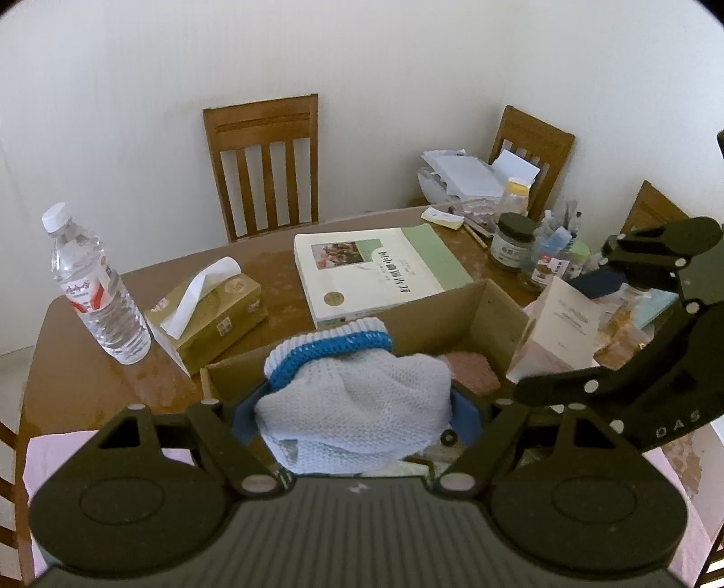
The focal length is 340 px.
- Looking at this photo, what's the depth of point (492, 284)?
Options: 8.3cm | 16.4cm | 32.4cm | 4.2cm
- 32.4cm
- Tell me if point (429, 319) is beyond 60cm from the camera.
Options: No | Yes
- No
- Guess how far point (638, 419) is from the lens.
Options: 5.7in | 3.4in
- 3.4in
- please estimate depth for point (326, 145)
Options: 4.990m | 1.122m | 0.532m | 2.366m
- 1.122m
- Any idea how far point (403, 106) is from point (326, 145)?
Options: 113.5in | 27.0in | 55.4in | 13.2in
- 13.2in
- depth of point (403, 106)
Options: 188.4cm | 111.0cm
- 111.0cm
